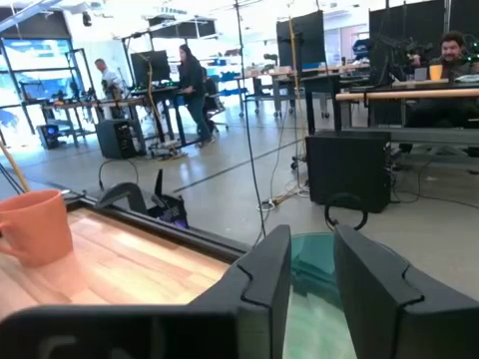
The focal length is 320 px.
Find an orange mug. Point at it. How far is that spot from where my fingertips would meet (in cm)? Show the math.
Where the fingertips would meet: at (316, 237), depth ~ 10.9 cm
Orange mug: at (30, 215), depth ~ 45.9 cm
Forward = object depth - fingertip depth = 45.9 - 10.9 = 35.0 cm
Right of the fingertips ~ -37.7 cm
Down from the fingertips ~ 3.0 cm
Straight-line distance = sqrt(forward**2 + right**2 + down**2) = sqrt(35.0**2 + (-37.7)**2 + 3.0**2) = 51.5 cm
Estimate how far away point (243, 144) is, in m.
4.706
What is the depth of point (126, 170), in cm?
389.2
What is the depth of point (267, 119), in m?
5.526
